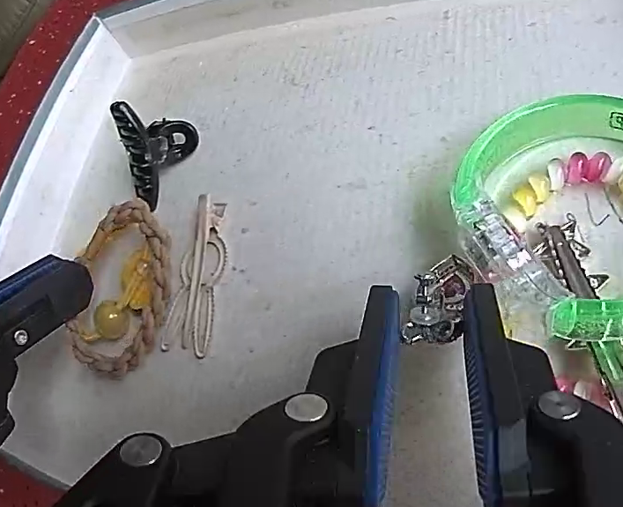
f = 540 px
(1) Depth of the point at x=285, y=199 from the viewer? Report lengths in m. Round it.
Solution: About 0.19 m.
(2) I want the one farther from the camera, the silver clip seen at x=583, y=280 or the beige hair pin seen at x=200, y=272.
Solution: The beige hair pin.
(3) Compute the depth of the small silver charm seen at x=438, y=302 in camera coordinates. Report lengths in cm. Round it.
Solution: About 14 cm.
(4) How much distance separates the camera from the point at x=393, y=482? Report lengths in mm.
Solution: About 137 mm.
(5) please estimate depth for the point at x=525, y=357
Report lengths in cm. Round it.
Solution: About 9 cm.
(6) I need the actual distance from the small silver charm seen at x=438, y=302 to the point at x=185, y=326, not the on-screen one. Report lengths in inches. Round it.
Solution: About 3 in.
